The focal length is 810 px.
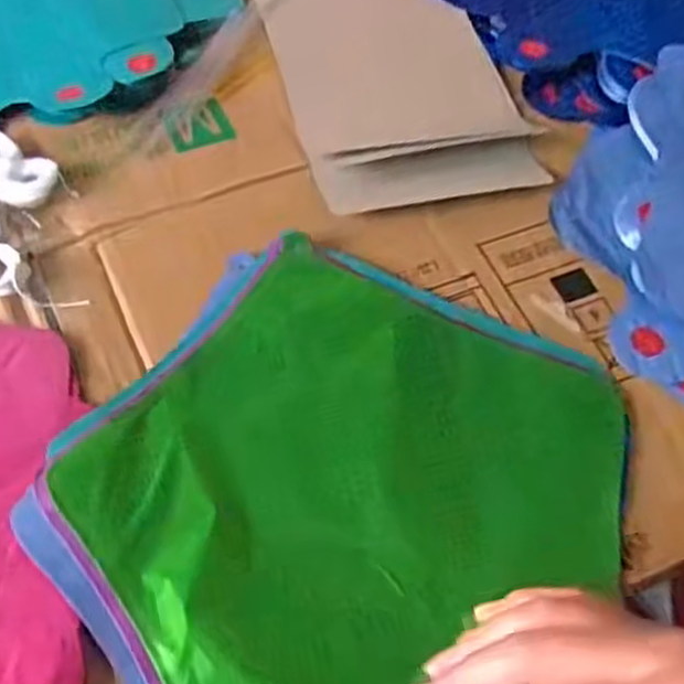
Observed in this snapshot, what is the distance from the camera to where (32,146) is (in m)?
0.418

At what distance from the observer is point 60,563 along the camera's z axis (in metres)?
0.298

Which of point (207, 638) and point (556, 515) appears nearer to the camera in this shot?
point (207, 638)

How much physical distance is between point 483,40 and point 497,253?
5.80 inches

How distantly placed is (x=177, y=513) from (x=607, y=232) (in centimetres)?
25.1

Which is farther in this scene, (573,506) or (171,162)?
(171,162)

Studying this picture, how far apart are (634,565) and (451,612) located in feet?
0.268

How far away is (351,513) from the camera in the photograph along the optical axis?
13.18 inches

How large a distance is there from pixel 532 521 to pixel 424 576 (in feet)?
0.167

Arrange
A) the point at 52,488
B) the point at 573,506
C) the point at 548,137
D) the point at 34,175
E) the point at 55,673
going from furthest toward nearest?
1. the point at 548,137
2. the point at 34,175
3. the point at 573,506
4. the point at 52,488
5. the point at 55,673

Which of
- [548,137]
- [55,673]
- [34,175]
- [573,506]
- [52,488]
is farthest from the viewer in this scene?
[548,137]

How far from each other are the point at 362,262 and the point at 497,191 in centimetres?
8.4

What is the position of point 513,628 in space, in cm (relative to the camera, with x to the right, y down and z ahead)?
(5.9, 10.0, 28.4)

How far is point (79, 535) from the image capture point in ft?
0.997

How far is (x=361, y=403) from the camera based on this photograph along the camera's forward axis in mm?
360

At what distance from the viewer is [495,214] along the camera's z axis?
0.426 m

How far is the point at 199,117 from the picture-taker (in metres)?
0.439

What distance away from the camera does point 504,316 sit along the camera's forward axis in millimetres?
397

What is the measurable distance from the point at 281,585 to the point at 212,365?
0.337 feet

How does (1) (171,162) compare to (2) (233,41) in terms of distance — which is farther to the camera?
(2) (233,41)

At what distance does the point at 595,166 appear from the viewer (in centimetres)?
44.6

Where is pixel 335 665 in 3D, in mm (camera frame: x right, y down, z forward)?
(-2, 122, 297)

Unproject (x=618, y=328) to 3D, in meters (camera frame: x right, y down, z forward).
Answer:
(0.126, -0.005, 0.401)
